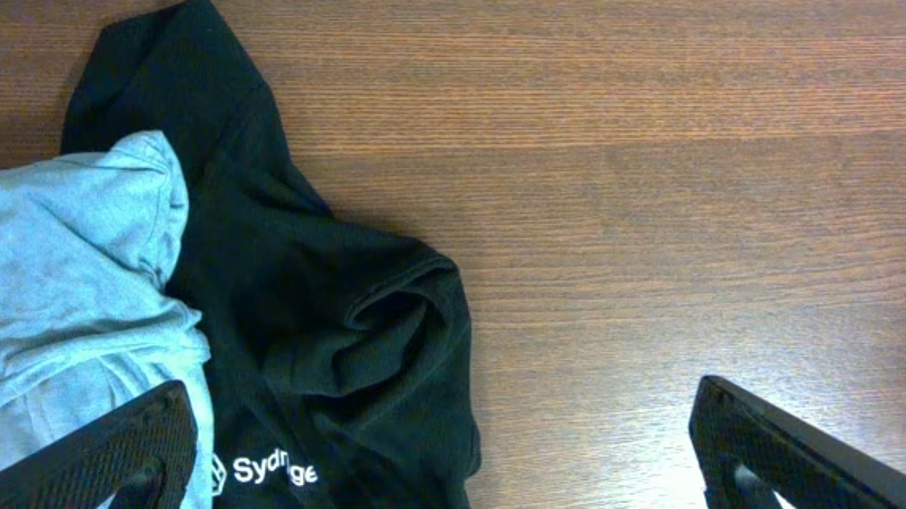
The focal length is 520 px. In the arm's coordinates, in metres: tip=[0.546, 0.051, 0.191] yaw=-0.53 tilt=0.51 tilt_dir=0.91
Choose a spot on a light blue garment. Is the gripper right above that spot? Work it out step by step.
Light blue garment: at (67, 335)
Going straight down, the gripper lands at: (419, 306)
Error right in the picture ≈ -0.161 m
Error up in the picture ≈ -0.013 m
Picture right, in the arm's axes = (cos(yaw), sin(yaw)) = (cos(-0.53), sin(-0.53)) = (0.863, -0.506)
Picture up, in the arm's axes = (-sin(yaw), cos(yaw)) = (0.506, 0.863)
Move = error right × picture right + error up × picture up = -0.161 × (0.863, -0.506) + (-0.013) × (0.506, 0.863) = (-0.146, 0.070) m
New position = tip + move = (0.546, 0.051) + (-0.146, 0.070) = (0.400, 0.121) m
Distance to move = √((-0.146)² + 0.070²) = 0.162 m
Lined up (within 0.02 m)? 0.162 ≥ 0.02, so no
